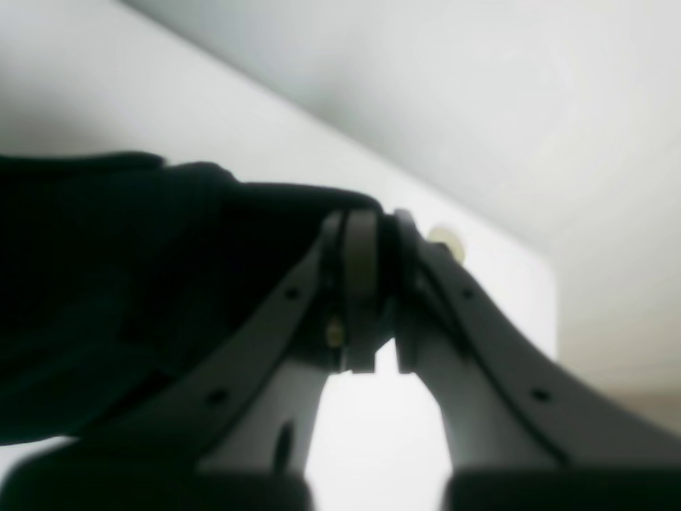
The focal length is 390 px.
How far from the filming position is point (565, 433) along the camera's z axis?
4.8cm

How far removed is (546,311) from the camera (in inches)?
23.92

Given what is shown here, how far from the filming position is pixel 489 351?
0.211ft

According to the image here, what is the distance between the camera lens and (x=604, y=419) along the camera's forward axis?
0.162 ft

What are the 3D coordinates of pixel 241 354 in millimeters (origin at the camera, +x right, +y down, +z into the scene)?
(-17, 17, 69)

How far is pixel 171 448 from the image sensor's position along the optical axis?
0.050m

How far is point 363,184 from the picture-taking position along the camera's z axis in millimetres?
572

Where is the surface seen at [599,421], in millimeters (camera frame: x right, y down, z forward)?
(35, 23, 49)

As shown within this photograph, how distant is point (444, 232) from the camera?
0.590 metres

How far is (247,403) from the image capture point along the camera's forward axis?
58mm

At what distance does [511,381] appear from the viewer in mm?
57

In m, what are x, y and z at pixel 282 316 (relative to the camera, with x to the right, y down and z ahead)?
(-0.011, 0.012, 0.080)

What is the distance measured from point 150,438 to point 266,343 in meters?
0.024
